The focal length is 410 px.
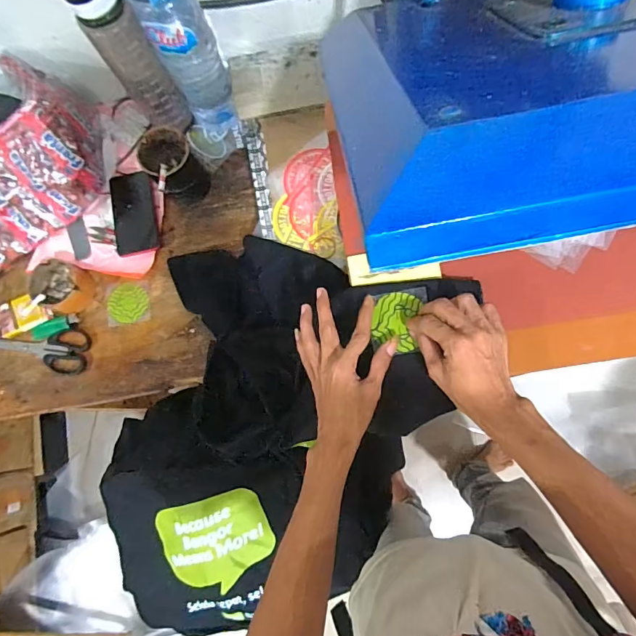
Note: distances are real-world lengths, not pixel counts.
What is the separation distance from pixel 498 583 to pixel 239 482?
15.83 inches

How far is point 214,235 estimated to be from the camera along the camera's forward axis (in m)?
0.73

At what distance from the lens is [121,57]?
645mm

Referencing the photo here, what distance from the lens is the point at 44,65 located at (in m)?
0.73

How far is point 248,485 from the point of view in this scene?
2.121ft

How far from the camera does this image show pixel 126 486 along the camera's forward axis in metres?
0.69

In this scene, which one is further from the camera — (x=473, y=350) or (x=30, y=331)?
(x=30, y=331)

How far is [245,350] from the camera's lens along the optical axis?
0.64m

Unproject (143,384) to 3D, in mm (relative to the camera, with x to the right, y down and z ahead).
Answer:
(-276, 112, 671)

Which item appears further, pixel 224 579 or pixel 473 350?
pixel 224 579

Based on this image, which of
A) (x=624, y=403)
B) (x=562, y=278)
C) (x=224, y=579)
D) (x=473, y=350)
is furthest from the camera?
(x=624, y=403)

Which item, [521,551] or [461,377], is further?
[521,551]

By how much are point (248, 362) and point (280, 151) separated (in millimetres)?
344

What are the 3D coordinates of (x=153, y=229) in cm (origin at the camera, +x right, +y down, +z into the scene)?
(-28.5, -14.9, 75.8)

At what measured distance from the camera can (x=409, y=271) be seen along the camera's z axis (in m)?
0.48

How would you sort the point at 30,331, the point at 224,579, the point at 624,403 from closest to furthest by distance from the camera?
the point at 224,579 → the point at 30,331 → the point at 624,403

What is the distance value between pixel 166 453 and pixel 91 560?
84.3 centimetres

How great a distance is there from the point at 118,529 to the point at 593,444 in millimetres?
1285

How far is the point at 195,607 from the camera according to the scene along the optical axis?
678 mm

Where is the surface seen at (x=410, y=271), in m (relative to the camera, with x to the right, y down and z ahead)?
(0.111, -0.052, 0.484)

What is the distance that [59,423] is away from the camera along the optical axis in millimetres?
1309

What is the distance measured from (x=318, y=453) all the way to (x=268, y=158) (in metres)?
0.49

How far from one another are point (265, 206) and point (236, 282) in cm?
13.5
